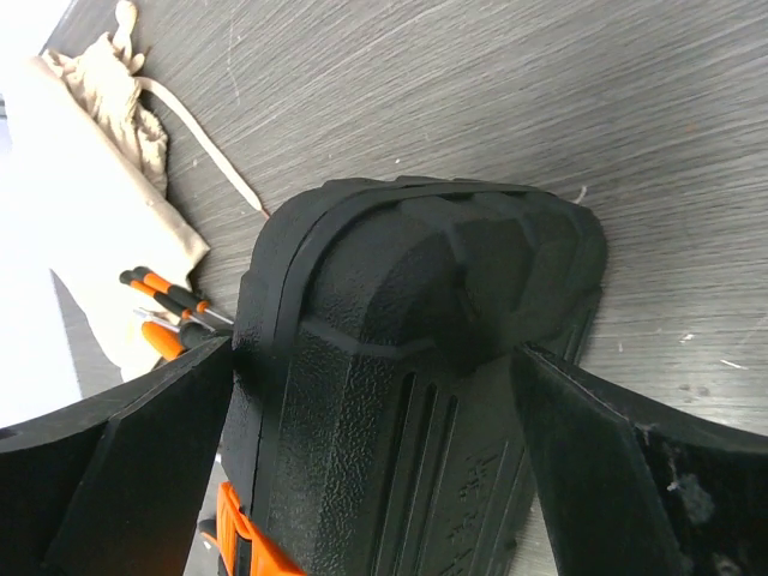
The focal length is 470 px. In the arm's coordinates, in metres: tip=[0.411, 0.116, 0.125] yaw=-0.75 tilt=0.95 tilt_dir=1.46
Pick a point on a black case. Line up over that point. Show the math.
Black case: pixel (390, 294)
Going straight down, the gripper lands at: (370, 349)
Gap right in the picture ≈ 0.025 m
Gap up in the picture ≈ 0.023 m
Picture right, in the arm's axes = (cos(yaw), sin(yaw)) = (cos(-0.75), sin(-0.75)) = (0.732, -0.682)
Picture up, in the arm's axes = (-sin(yaw), cos(yaw)) = (0.682, 0.732)
Move = gap right × picture right + gap up × picture up = 0.025 × (0.732, -0.682) + 0.023 × (0.682, 0.732) = (0.034, 0.000) m
Goal = tip + move = (0.411, 0.116) + (0.034, 0.000) = (0.445, 0.116) m
Distance to move = √(0.034² + 0.000²) = 0.034 m
Already lined up (within 0.02 m)? 0.034 ≥ 0.02, so no
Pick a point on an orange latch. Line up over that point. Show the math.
Orange latch: pixel (228, 533)
Going straight down, the gripper lands at: (370, 349)
Gap right in the picture ≈ -0.041 m
Gap up in the picture ≈ -0.066 m
Picture right, in the arm's axes = (cos(yaw), sin(yaw)) = (cos(-0.75), sin(-0.75)) = (0.732, -0.682)
Picture up, in the arm's axes = (-sin(yaw), cos(yaw)) = (0.682, 0.732)
Move = gap right × picture right + gap up × picture up = -0.041 × (0.732, -0.682) + (-0.066) × (0.682, 0.732) = (-0.075, -0.020) m
Goal = tip + move = (0.411, 0.116) + (-0.075, -0.020) = (0.336, 0.096) m
Distance to move = √((-0.075)² + (-0.020)²) = 0.078 m
Already lined up (within 0.02 m)? 0.078 ≥ 0.02, so no
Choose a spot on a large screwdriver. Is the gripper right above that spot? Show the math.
Large screwdriver: pixel (142, 273)
Going straight down, the gripper lands at: (370, 349)
Gap right in the picture ≈ -0.360 m
Gap up in the picture ≈ -0.009 m, ignoring height (the point only appears above the landing spot because of the viewpoint)
Picture right, in the arm's axes = (cos(yaw), sin(yaw)) = (cos(-0.75), sin(-0.75)) = (0.732, -0.682)
Picture up, in the arm's axes = (-sin(yaw), cos(yaw)) = (0.682, 0.732)
Move = gap right × picture right + gap up × picture up = -0.360 × (0.732, -0.682) + (-0.009) × (0.682, 0.732) = (-0.270, 0.239) m
Goal = tip + move = (0.411, 0.116) + (-0.270, 0.239) = (0.141, 0.355) m
Distance to move = √((-0.270)² + 0.239²) = 0.361 m
Lined up (within 0.02 m)? 0.361 ≥ 0.02, so no
